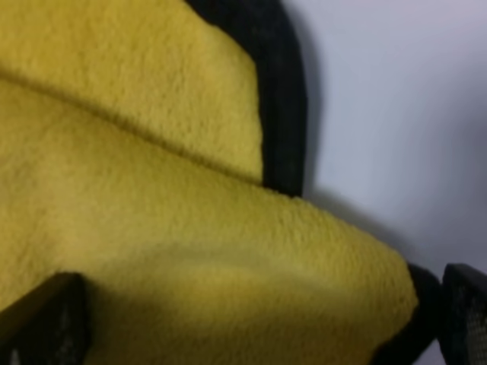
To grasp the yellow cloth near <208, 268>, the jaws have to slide left.
